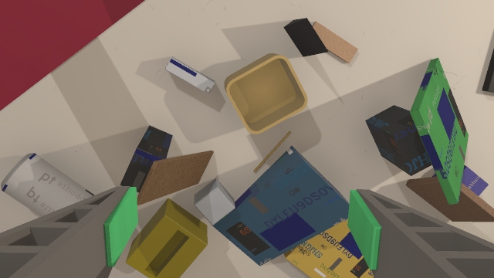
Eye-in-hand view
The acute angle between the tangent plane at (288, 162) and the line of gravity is 0°.
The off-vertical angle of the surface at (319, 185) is 64°.
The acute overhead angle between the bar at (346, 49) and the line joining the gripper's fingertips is 30°.
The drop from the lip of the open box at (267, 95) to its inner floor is 46 millimeters.
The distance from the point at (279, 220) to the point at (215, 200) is 84 millimeters.
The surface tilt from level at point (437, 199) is 62°.
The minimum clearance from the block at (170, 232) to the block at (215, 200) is 16 millimeters.
